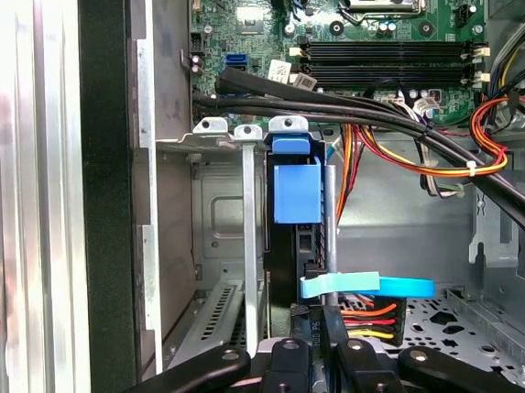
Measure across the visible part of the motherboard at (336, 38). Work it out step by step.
Physical size: about 24.1 cm
Edges: (191, 38), (483, 38)
Apparent size = 483 - 191 = 292 px
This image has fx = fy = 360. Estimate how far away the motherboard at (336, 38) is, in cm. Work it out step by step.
Distance from the camera = focal length * physical size / apparent size = 360 * 24.1 / 292 = 29.7 cm
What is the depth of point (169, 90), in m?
0.236
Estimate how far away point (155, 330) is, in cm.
15.1
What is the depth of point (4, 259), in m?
0.314
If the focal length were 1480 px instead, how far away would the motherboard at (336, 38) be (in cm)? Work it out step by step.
Distance from the camera = focal length * physical size / apparent size = 1480 * 24.1 / 292 = 122.2 cm
